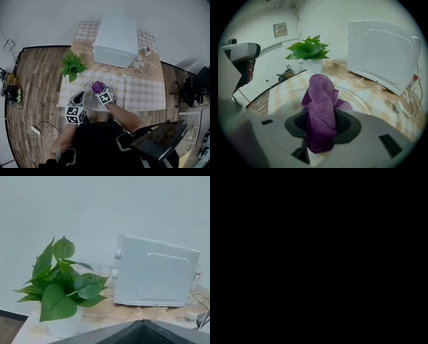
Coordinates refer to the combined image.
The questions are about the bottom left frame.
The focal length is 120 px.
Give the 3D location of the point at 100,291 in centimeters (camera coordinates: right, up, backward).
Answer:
(-1.2, -6.8, -26.1)

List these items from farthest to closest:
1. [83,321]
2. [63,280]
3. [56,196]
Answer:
1. [56,196]
2. [83,321]
3. [63,280]

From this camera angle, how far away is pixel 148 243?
363 millimetres

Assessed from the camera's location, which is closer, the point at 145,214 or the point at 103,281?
the point at 103,281

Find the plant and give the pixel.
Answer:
(62, 285)

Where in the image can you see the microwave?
(156, 272)

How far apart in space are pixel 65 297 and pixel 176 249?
0.361 metres

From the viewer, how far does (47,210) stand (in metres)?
0.995

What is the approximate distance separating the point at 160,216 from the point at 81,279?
1048 millimetres

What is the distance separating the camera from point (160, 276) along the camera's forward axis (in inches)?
14.97

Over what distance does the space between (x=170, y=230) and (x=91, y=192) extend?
80.9cm

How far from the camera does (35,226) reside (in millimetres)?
1019

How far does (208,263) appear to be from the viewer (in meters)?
1.118

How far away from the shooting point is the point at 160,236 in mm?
1053

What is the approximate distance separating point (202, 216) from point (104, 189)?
1083 millimetres

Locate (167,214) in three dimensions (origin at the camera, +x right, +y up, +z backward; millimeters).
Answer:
(578, 447, -1011)

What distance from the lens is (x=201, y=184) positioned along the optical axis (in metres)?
0.936

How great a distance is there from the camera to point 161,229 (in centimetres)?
103.9

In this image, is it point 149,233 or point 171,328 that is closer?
point 171,328
